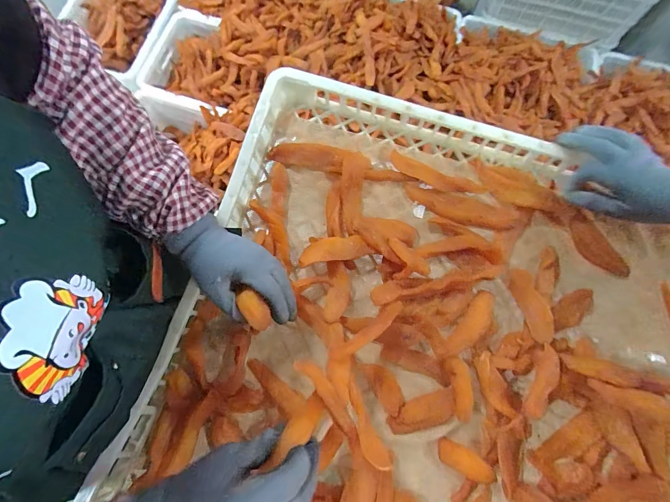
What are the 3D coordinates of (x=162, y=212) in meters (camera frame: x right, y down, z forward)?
(-0.169, -0.038, 0.318)

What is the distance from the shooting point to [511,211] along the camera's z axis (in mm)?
434

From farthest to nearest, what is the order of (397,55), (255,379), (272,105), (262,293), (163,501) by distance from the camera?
(397,55)
(272,105)
(255,379)
(262,293)
(163,501)

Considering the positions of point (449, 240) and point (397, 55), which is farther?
point (397, 55)

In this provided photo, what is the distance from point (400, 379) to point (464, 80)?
3.507 ft

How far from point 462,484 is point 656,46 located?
1388mm

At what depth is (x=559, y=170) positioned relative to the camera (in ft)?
1.445

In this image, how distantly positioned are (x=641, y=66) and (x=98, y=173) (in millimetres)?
1452

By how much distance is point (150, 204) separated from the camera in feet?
1.063

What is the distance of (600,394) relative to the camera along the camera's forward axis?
35.2 cm

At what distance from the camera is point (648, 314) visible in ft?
1.356

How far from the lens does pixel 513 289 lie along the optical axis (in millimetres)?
422

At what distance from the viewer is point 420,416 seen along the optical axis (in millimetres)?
387

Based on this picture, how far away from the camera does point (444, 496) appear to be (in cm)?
36.9

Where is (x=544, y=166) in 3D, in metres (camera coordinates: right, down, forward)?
(0.288, -0.115, 0.446)

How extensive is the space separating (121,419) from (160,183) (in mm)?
251

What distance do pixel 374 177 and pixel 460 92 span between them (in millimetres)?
874

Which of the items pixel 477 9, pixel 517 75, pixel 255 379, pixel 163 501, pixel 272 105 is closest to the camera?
pixel 163 501

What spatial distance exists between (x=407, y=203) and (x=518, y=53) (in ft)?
3.105

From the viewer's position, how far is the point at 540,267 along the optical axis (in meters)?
0.425

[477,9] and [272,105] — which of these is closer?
[272,105]

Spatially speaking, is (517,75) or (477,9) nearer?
(517,75)

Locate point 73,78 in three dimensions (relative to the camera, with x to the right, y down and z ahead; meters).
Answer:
(-0.225, -0.148, 0.280)
